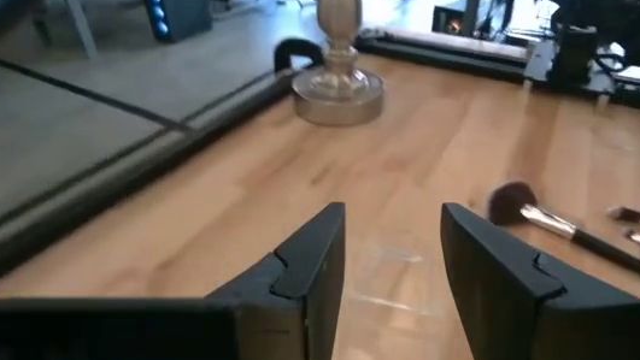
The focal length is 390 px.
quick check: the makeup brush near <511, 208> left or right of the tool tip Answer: Right.
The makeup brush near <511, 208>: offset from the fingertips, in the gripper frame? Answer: 132 mm to the right, then 120 mm down, then 234 mm forward.
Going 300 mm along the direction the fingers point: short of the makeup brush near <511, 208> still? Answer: No.
